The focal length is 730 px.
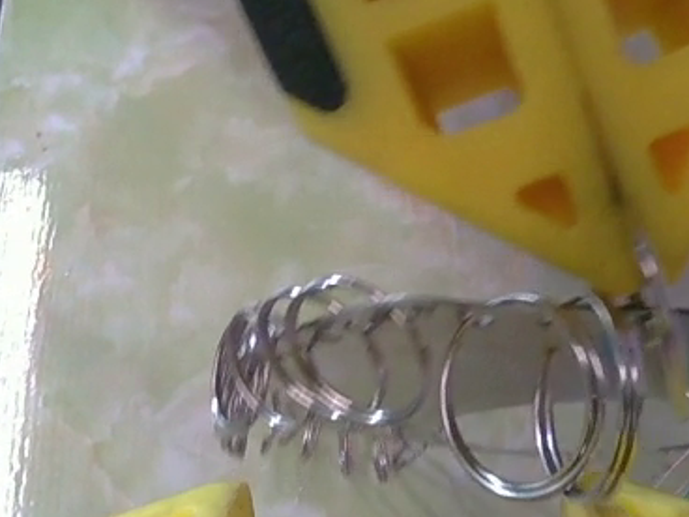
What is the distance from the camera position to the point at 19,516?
0.238 metres

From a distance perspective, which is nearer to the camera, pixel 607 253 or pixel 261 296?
pixel 607 253

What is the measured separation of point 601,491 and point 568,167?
39 millimetres

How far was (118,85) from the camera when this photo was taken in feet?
0.934

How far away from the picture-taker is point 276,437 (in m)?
0.249

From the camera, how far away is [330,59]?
65 millimetres

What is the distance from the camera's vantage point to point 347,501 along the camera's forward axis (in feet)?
0.818

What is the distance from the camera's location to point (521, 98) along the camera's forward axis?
66 mm

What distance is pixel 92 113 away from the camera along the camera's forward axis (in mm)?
280

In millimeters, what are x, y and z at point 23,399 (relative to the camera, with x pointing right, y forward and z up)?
(-105, 248, -46)

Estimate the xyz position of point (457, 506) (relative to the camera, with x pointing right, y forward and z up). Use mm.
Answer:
(39, 252, -85)

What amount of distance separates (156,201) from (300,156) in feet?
0.185

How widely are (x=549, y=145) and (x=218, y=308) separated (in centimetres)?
20.9

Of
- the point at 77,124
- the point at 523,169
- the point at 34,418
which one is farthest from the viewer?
the point at 77,124

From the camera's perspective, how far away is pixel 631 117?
6.4 centimetres

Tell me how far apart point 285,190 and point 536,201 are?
215 mm

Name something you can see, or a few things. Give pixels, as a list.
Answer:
- keyring (540,394)

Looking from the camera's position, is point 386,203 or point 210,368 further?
point 386,203
